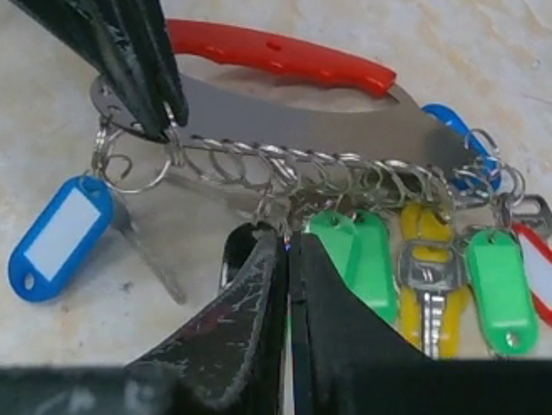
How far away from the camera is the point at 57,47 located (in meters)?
0.275

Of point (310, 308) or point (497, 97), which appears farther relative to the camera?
point (497, 97)

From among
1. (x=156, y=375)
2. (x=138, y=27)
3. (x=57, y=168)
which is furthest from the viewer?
(x=57, y=168)

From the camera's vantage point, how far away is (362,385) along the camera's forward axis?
35mm

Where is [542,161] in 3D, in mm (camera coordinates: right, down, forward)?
(119, -21, 286)

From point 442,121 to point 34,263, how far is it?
0.161m

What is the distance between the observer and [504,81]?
303mm

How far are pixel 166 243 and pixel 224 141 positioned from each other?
0.057 metres

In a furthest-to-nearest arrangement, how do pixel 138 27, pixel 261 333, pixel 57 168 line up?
pixel 57 168 > pixel 138 27 > pixel 261 333

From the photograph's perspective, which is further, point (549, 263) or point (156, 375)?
point (549, 263)

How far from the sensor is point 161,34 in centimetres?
17.5

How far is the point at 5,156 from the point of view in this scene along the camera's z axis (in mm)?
252

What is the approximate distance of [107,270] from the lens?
23.8cm

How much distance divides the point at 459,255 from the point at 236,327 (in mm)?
175

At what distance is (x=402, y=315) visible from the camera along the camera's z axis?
0.243 meters

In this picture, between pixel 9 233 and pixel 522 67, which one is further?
pixel 522 67

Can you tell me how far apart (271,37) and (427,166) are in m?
0.092

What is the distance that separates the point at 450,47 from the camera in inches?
12.09

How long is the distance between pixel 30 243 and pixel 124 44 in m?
0.086

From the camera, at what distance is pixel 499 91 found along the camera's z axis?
0.985ft

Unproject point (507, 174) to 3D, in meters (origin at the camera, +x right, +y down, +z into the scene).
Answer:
(0.101, -0.014, 0.279)

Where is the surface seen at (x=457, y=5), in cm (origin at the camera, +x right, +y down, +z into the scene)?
(9.2, -10.2, 32.0)

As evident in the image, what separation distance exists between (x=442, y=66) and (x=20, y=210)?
0.632 feet
